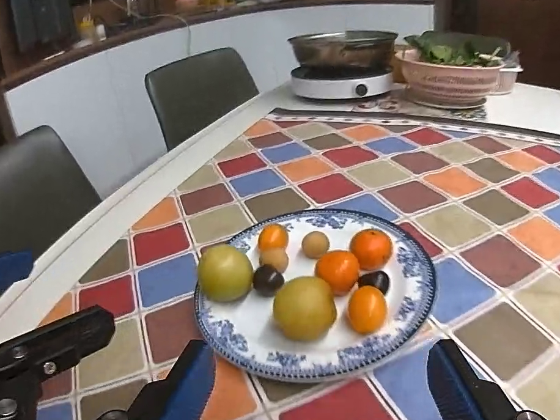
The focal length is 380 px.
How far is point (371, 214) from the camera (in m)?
0.410
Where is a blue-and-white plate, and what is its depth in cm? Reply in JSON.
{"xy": [242, 330], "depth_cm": 30.0}
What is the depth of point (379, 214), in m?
0.435
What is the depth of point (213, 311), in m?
0.315
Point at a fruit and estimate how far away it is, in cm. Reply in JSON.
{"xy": [303, 308], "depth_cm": 27.2}
